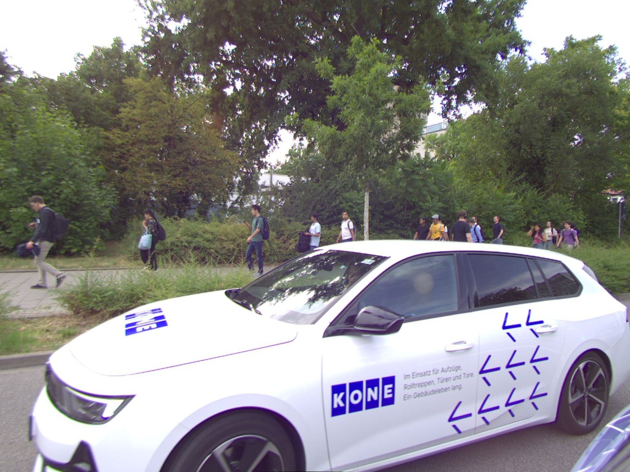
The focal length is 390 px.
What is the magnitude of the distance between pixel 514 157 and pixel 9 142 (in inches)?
947

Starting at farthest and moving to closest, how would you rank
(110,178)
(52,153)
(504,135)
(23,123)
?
(504,135) > (110,178) > (23,123) > (52,153)

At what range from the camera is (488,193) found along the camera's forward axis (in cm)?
1943

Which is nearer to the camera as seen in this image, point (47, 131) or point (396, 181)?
point (47, 131)

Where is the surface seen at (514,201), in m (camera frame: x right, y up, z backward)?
(9.95, 1.66, -19.69)

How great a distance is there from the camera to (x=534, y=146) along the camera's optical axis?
21.8m

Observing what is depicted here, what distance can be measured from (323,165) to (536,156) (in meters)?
13.3

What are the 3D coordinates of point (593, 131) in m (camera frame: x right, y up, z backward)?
(15.23, 5.52, -21.69)

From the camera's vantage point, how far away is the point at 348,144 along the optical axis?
250 inches

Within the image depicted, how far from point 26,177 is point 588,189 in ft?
110

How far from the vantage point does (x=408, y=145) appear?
7.22m

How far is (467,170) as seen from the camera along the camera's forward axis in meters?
25.9

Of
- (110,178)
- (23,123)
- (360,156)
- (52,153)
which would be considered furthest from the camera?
(110,178)

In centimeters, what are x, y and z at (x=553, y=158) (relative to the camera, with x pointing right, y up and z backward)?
(1360, 424, -2254)

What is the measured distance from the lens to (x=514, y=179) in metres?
20.2

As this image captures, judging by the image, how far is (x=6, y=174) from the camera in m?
10.6

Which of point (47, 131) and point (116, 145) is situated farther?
point (116, 145)

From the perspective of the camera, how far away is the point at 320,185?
14.9 m

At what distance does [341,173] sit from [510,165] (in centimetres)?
2028

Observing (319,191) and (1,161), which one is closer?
(1,161)

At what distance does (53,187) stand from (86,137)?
477 centimetres

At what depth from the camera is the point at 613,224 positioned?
2339 centimetres

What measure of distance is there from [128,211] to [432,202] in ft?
54.8
